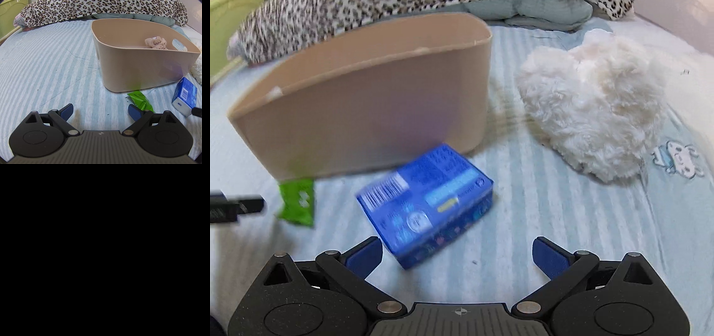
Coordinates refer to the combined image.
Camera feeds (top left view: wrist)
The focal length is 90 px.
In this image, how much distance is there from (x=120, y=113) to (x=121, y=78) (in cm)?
6.8

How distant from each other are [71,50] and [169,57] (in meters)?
0.29

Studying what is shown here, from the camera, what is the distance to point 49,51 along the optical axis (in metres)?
0.30

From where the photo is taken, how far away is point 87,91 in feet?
0.67

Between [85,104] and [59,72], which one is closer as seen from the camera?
[85,104]

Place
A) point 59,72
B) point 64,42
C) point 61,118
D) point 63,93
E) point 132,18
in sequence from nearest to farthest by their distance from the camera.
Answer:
point 61,118 → point 63,93 → point 59,72 → point 64,42 → point 132,18

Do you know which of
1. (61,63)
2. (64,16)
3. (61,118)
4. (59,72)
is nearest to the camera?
(61,118)

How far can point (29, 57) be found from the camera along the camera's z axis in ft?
0.94

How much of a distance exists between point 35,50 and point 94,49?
26.1cm

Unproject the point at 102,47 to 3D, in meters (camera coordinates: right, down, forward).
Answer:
(0.002, -0.049, 0.126)

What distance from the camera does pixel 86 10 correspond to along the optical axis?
495 mm

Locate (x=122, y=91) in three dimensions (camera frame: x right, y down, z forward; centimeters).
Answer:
(4.6, 2.2, 20.5)

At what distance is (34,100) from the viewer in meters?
0.18

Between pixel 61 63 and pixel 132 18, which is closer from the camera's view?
pixel 61 63

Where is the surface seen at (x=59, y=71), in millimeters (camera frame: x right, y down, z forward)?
(-114, -29, 242)

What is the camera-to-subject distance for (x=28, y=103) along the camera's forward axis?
0.578ft

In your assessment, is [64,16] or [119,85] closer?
[119,85]

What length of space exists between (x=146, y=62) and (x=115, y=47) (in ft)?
0.18

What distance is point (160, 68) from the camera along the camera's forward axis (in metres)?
0.15

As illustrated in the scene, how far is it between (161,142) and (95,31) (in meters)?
0.27

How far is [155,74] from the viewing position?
0.525 ft

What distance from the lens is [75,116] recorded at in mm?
168

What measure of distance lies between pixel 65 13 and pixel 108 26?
478mm
